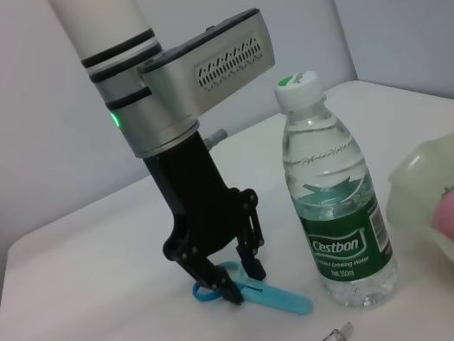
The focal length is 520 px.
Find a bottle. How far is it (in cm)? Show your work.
Pixel: (329, 183)
Edge pixels: (293, 74), (370, 305)
Size in the image = √((370 − 293)² + (305 − 74)²) = 243 px
True size ≈ 17.9 cm
Distance from the camera = focal length × true size ÷ size in the image = 520 × 17.9 ÷ 243 = 38.3 cm
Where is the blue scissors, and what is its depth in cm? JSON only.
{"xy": [254, 291], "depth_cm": 44.4}
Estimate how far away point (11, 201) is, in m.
0.757
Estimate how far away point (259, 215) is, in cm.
57.9
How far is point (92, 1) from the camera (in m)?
0.339
